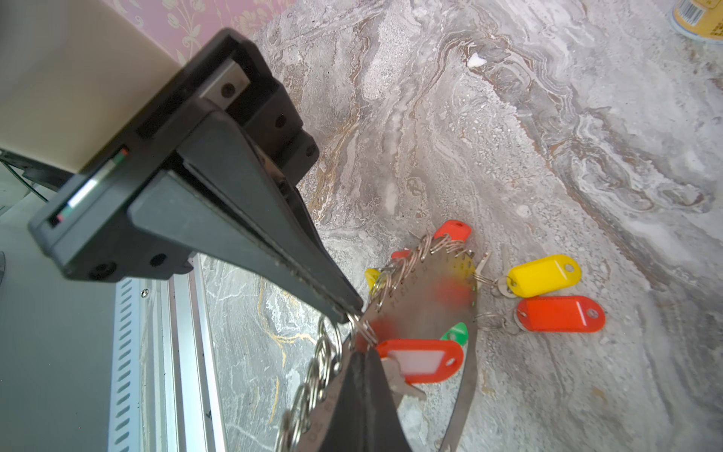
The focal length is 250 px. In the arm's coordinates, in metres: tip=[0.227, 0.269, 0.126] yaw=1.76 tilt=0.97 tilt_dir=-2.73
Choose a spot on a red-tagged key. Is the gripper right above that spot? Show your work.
Red-tagged key: pixel (546, 314)
Spot straight below the gripper: (408, 360)
Gap right in the image ≈ 0.095 m
Gap up in the image ≈ 0.025 m
Image right, in the arm's axes = (cos(yaw), sin(yaw)) = (cos(1.76), sin(1.76)) = (-0.188, 0.982)
Image up, in the arm's axes = (-sin(yaw), cos(yaw)) = (-0.982, -0.188)
Move = gap right × image right + gap up × image up = 0.095 × (-0.188, 0.982) + 0.025 × (-0.982, -0.188) = (-0.042, 0.089) m
Target = tip + move = (0.227, 0.269) + (-0.042, 0.089) = (0.185, 0.358) m
Length of the move = √((-0.042)² + 0.089²) = 0.098 m
Lined up (within 0.02 m)? 0.098 ≥ 0.02, so no
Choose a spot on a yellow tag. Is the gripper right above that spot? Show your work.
Yellow tag: pixel (551, 274)
Spot straight below the gripper: (408, 360)
Gap right in the image ≈ 0.103 m
Gap up in the image ≈ 0.048 m
Image right, in the arm's axes = (cos(yaw), sin(yaw)) = (cos(1.76), sin(1.76)) = (-0.188, 0.982)
Image up, in the arm's axes = (-sin(yaw), cos(yaw)) = (-0.982, -0.188)
Move = gap right × image right + gap up × image up = 0.103 × (-0.188, 0.982) + 0.048 × (-0.982, -0.188) = (-0.067, 0.092) m
Target = tip + move = (0.227, 0.269) + (-0.067, 0.092) = (0.160, 0.361) m
Length of the move = √((-0.067)² + 0.092²) = 0.114 m
Lined up (within 0.02 m)? 0.114 ≥ 0.02, so no
